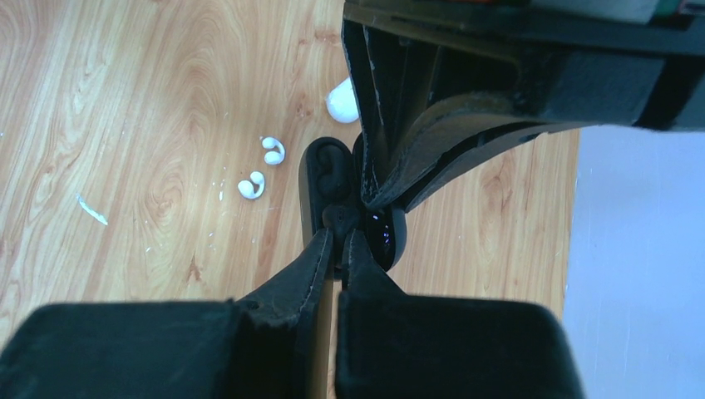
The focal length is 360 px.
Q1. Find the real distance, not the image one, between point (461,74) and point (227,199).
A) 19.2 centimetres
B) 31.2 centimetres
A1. B) 31.2 centimetres

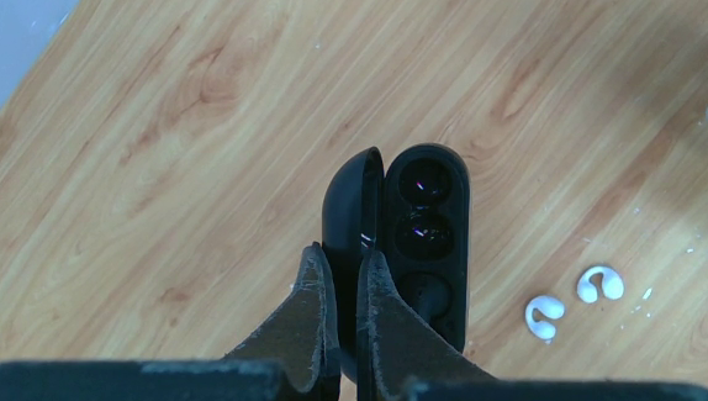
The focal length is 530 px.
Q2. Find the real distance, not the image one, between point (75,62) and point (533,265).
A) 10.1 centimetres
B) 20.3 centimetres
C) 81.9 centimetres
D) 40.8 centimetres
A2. D) 40.8 centimetres

